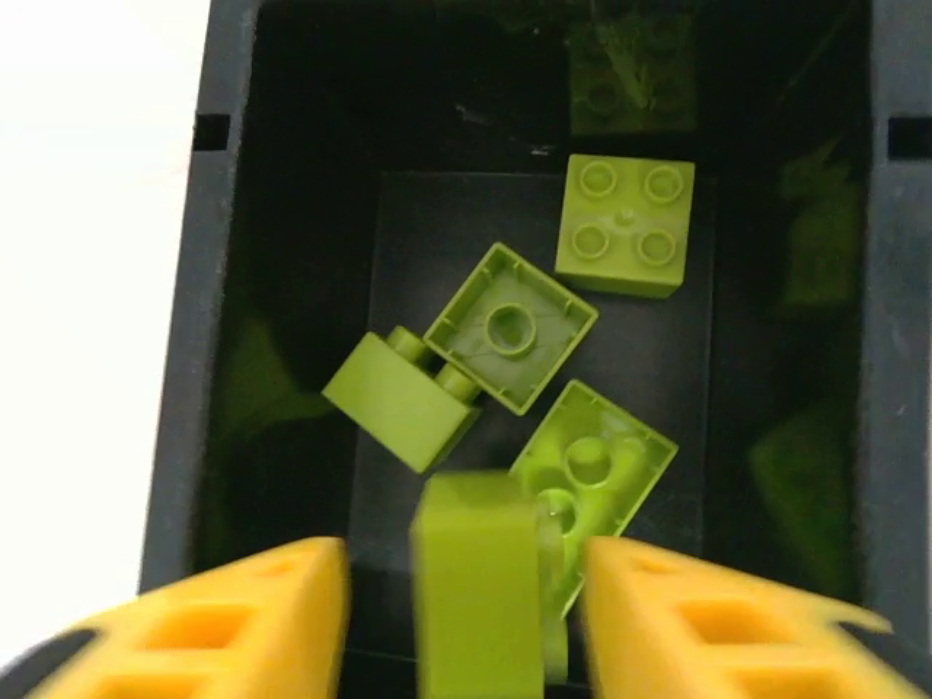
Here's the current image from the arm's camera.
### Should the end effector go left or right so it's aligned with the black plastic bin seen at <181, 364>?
left

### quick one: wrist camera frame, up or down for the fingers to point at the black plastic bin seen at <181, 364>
up

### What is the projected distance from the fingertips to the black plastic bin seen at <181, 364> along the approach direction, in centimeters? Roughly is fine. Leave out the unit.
2

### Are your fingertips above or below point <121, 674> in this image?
above

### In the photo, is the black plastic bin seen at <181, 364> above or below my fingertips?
above

